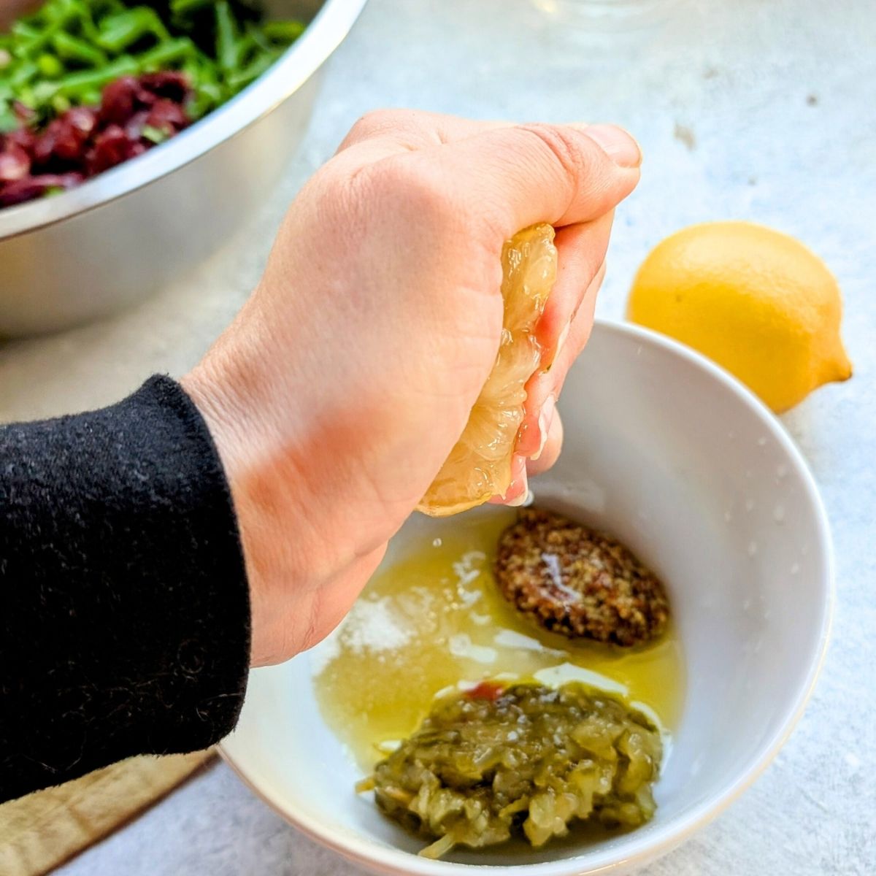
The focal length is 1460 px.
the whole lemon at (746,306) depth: 46 centimeters
